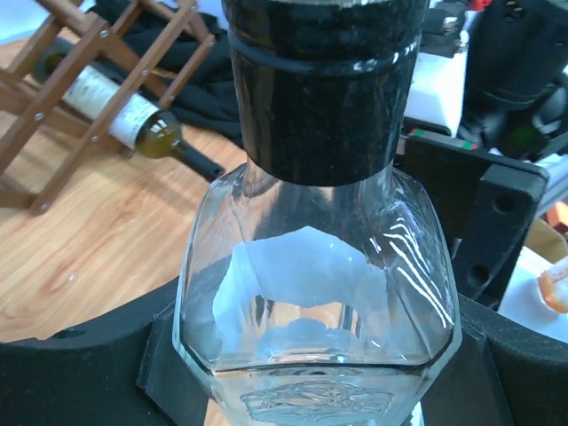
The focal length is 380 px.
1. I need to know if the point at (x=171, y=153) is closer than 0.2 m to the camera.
no
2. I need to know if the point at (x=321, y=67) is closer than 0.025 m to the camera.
no
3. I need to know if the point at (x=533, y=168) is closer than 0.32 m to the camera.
yes
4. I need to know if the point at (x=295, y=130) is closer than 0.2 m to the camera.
yes
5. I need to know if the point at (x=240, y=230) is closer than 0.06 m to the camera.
no
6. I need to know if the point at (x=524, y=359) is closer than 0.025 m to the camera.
no
